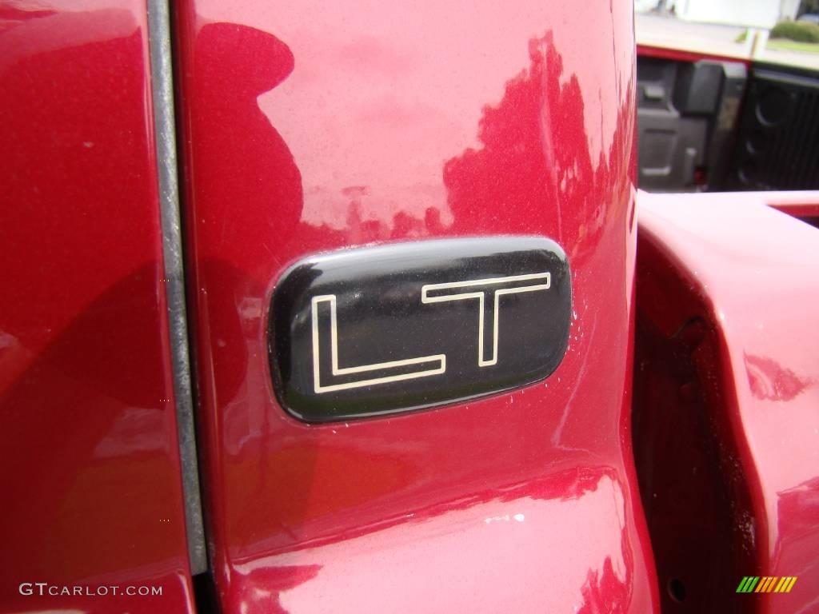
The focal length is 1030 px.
Which is bigger in real life, the oval badge shape near (417, 325) or the letter t on badge near (493, 304)?
(A) the oval badge shape
(B) the letter t on badge
(A)
